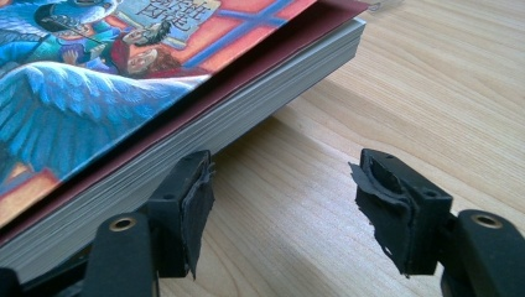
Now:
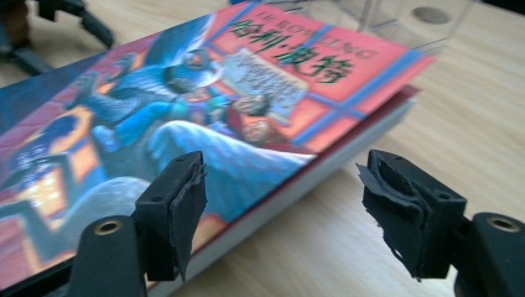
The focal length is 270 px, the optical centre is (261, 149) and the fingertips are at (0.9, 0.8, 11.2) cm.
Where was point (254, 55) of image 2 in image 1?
out of view
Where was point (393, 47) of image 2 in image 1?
out of view
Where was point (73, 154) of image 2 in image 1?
out of view
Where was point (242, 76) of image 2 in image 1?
[143, 6]
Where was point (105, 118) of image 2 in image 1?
out of view
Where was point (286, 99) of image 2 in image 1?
[189, 21]
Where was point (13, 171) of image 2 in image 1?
out of view
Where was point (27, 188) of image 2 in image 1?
out of view
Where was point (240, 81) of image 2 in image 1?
[139, 12]
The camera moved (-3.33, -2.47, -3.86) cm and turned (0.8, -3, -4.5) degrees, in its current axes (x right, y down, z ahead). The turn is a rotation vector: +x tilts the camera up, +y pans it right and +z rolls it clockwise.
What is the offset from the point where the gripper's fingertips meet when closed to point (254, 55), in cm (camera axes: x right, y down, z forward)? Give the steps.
Same point in image 1: out of view, so can't triangulate
Depth by eye ≈ 18.5 cm
Right of the camera = (x − centre x) × depth ÷ focal length = (254 − 261) × 18.5 ÷ 270 = -0.5 cm
Down from the camera = (y − centre y) × depth ÷ focal length = (55 − 149) × 18.5 ÷ 270 = -6.4 cm
Offset = (right, down, depth) − fingertips = (-0.5, -6.4, 18.5) − (0.9, 0.8, 11.2) = (-1.4, -7.2, 7.3) cm
Between the fingers? no
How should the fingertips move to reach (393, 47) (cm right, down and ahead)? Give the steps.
Same point in image 1: out of view, so can't triangulate
Depth by eye ≈ 15.9 cm
Right of the camera = (x − centre x) × depth ÷ focal length = (393 − 261) × 15.9 ÷ 270 = 7.8 cm
Down from the camera = (y − centre y) × depth ÷ focal length = (47 − 149) × 15.9 ÷ 270 = -6.0 cm
Offset = (right, down, depth) − fingertips = (7.8, -6.0, 15.9) − (0.9, 0.8, 11.2) = (6.9, -6.8, 4.7) cm
Between the fingers? no
